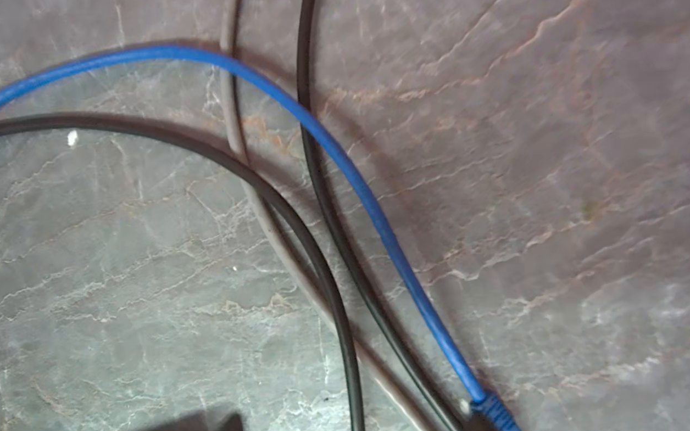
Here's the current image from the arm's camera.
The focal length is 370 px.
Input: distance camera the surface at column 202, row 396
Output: about 17.9 cm
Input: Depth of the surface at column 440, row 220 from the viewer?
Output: about 17.1 cm
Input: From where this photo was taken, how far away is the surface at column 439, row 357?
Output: about 16.5 cm
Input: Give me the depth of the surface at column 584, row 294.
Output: about 16.0 cm
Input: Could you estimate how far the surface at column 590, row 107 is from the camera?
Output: about 16.6 cm
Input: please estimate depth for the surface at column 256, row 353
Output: about 17.7 cm
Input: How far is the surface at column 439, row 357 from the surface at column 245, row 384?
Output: about 9.2 cm
